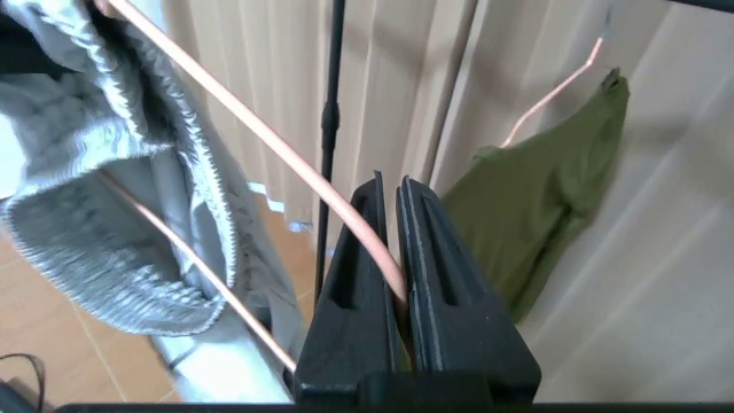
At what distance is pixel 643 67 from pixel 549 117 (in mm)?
142

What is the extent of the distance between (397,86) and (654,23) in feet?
1.37

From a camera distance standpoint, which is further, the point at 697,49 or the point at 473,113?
the point at 473,113

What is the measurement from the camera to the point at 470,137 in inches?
28.75

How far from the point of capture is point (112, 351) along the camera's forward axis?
1.12 metres

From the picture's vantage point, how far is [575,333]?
0.84 m

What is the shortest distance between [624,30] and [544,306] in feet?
1.93

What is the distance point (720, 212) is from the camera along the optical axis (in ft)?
1.81

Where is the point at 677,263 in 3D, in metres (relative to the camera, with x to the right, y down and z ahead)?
(0.539, 0.094, 0.628)

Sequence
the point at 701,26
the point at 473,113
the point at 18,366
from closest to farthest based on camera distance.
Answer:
the point at 701,26 → the point at 473,113 → the point at 18,366

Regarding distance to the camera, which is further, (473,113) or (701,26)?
(473,113)

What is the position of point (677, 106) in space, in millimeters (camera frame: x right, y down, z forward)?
(440, -143, 512)

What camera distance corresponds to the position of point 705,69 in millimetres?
474

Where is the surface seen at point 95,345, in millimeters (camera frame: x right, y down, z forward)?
(-815, 421, 1134)

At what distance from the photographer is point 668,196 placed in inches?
22.93

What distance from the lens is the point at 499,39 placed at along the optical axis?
1.966ft

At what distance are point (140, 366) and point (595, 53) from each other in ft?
4.39

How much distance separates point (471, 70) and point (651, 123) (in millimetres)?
283

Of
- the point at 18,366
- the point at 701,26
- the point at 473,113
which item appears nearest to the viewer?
the point at 701,26

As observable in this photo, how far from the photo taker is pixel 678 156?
21.43 inches

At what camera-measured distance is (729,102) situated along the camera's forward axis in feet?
1.57

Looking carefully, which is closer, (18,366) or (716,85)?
(716,85)

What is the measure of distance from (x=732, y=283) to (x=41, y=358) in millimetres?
1660
